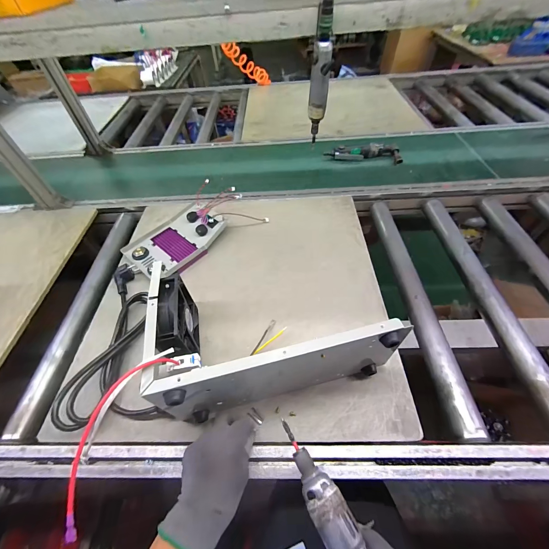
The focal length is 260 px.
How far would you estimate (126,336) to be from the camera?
498 mm

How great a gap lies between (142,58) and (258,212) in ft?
5.411

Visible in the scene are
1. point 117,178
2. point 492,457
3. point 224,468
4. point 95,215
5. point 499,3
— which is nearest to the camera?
point 224,468

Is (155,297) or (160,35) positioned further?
(160,35)

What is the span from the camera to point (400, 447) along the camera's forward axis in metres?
0.384

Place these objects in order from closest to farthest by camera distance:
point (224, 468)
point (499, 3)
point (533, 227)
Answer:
point (224, 468) < point (499, 3) < point (533, 227)

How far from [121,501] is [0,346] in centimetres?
58.1

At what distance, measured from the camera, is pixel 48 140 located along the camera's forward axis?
1204 millimetres

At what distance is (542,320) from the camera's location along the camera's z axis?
0.738 meters

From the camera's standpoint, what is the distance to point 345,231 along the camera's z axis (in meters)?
0.665

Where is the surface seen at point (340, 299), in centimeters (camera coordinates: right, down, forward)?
(13.4, 5.3, 54.1)

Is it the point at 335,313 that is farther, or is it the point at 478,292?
the point at 478,292

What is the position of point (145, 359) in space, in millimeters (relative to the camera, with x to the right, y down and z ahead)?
(-163, 108, 327)

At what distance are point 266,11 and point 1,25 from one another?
0.575 meters

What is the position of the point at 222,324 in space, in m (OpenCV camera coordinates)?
(-0.107, 0.102, 0.530)

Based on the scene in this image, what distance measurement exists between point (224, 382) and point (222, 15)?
0.669m

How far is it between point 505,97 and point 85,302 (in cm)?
190.9

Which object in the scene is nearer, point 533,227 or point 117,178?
point 117,178

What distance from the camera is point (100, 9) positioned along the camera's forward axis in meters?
0.514

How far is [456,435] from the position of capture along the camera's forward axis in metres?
0.422

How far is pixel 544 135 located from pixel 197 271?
126.1 centimetres

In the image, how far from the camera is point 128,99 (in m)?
1.402

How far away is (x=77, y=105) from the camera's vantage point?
2.943ft
